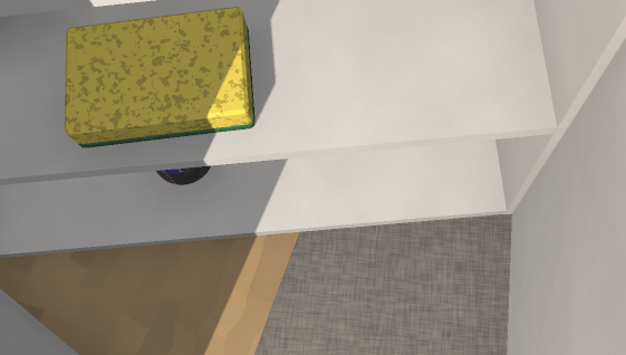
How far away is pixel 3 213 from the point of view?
25.21 inches

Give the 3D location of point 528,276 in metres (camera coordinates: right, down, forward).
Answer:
(0.149, 0.068, 0.510)

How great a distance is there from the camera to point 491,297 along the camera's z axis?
23.36 inches

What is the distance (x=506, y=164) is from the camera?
586mm

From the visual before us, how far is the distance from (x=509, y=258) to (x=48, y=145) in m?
0.365

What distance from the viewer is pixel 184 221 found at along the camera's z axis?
0.623 meters

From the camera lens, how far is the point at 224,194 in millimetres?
627

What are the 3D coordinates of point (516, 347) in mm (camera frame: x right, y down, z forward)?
(147, 123, 536)

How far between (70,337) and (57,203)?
0.114 m

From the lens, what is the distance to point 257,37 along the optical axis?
1.510ft

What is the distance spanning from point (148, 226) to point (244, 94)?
0.244 m

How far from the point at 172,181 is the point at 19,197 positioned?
5.48 inches

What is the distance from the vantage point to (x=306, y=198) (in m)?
0.620

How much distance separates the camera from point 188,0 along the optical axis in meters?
0.473
